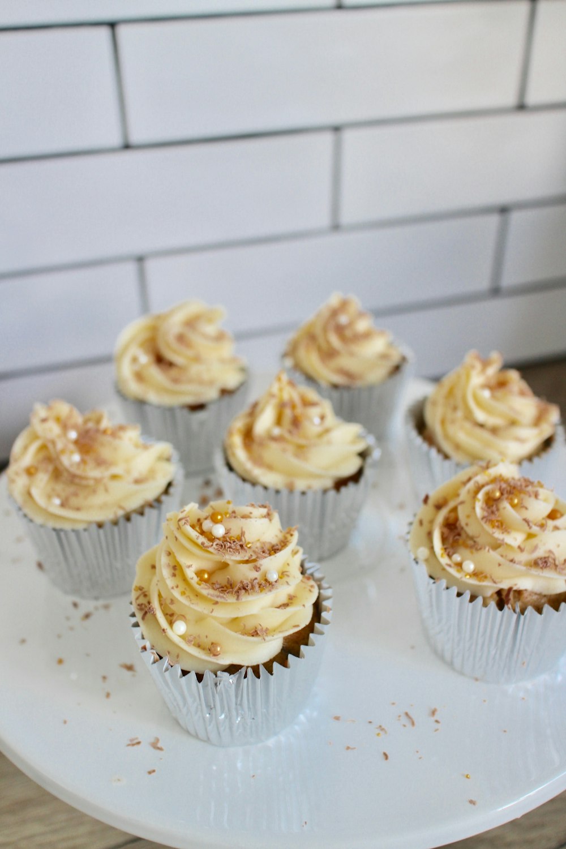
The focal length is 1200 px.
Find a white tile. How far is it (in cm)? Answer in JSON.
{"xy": [328, 271], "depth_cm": 67.8}
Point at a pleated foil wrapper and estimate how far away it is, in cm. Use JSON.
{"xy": [242, 689], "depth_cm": 43.1}
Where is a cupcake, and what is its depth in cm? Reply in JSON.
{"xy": [230, 621], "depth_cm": 43.5}
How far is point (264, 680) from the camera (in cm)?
43.1
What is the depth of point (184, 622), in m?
0.434
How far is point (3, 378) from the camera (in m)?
0.636
